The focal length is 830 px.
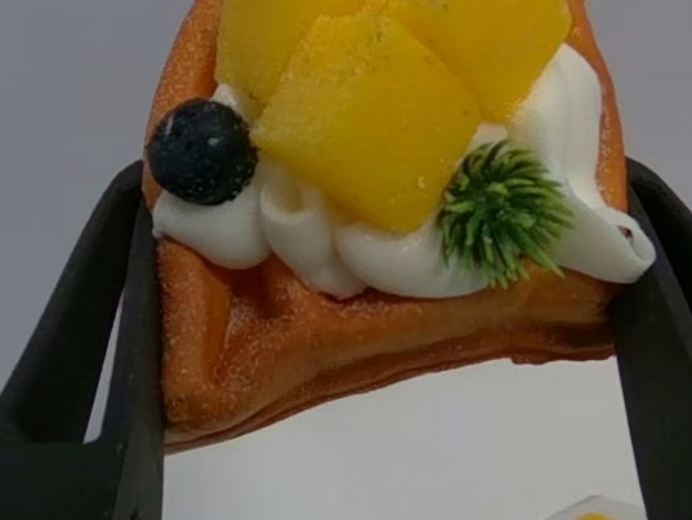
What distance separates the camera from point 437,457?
53.0 centimetres

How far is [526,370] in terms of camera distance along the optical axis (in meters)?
0.558

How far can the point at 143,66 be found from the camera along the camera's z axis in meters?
0.398

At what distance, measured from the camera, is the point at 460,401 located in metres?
0.553

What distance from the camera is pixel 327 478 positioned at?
53.7cm

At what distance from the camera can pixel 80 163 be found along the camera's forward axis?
0.430 metres
